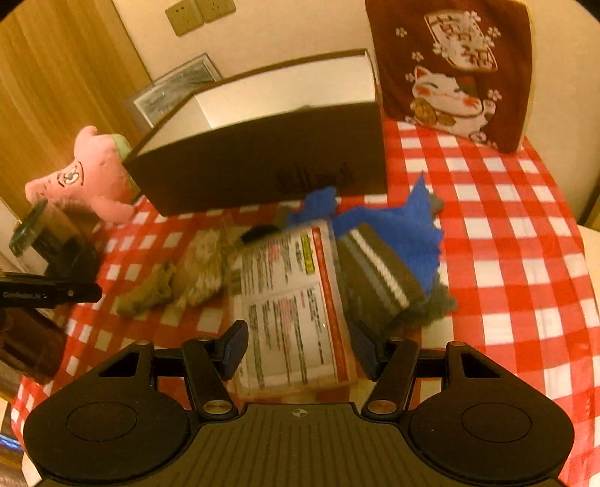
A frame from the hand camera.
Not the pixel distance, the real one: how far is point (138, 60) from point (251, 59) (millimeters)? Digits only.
322

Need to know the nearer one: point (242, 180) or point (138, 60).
point (242, 180)

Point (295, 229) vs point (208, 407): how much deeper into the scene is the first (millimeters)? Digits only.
200

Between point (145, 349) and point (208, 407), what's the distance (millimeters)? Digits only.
39

